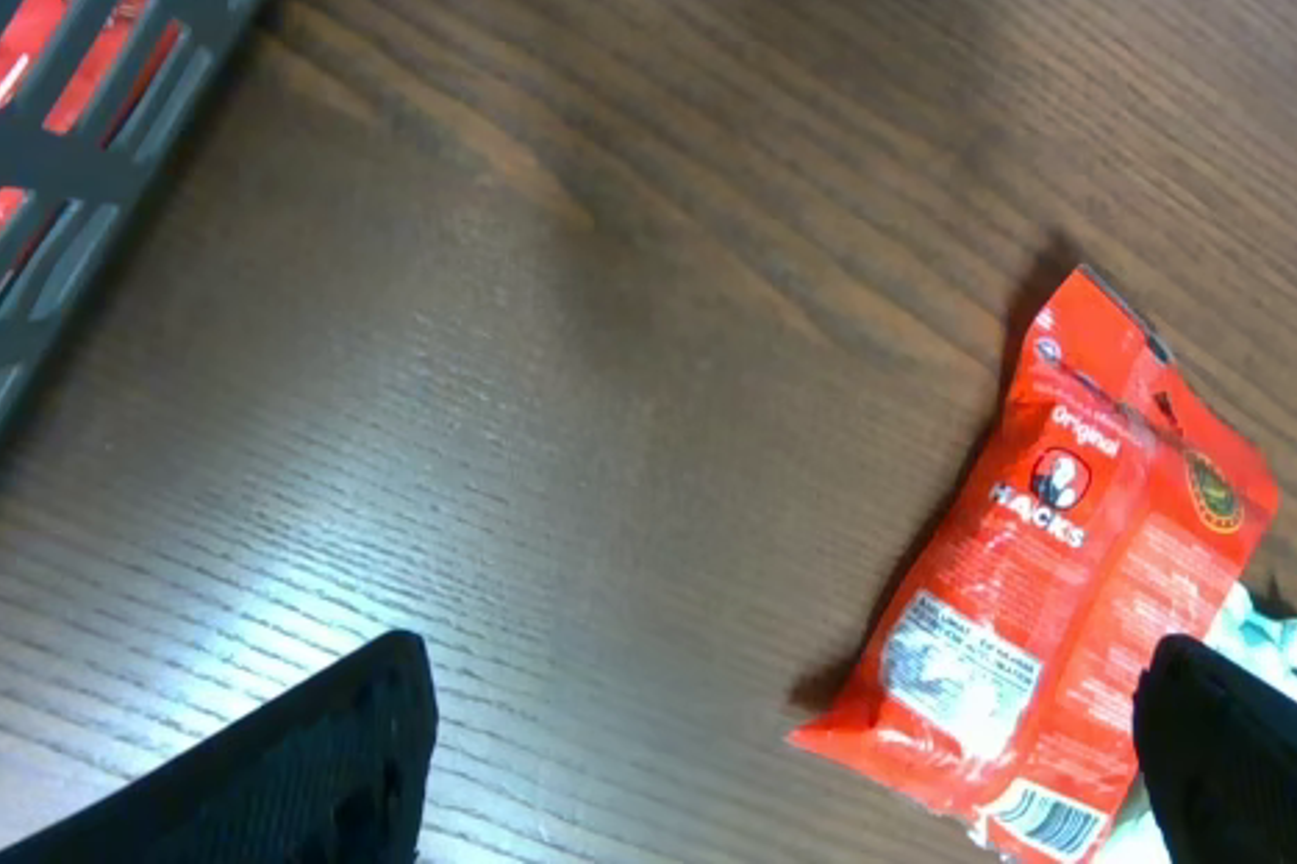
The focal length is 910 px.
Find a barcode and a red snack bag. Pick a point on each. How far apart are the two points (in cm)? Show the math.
Barcode: at (1040, 818), depth ≈ 26.9 cm
Red snack bag: at (1101, 529), depth ≈ 26.3 cm
Gap in the image plane ≈ 8.9 cm
Depth gap = 26.9 - 26.3 = 0.6 cm
Distance = √(gap in the image plane² + depth gap²) = √(8.9² + 0.6²) = 8.9 cm
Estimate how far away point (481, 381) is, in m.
0.248
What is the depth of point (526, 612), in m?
0.254
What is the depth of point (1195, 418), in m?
0.298
